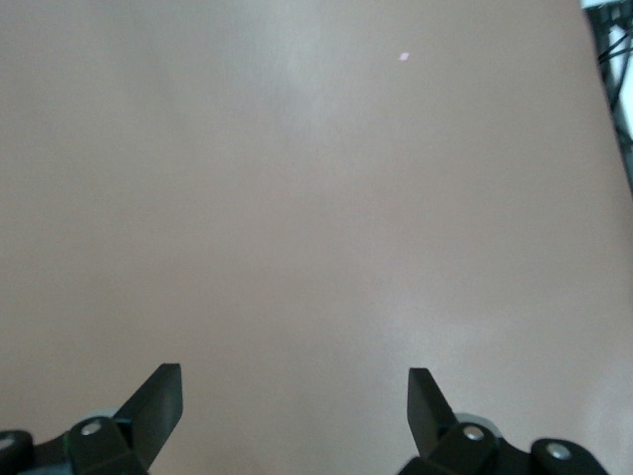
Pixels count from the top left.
- What's the depth to the spot at pixel x=131, y=342? Roughly is fine.
- 44 centimetres
- So how far away from us is the spot at pixel x=503, y=200 in this picture? Roughly is fine.
- 41 centimetres
- So how far away from us is the spot at pixel x=458, y=52 in this picture? Roughly is fine.
- 40 centimetres
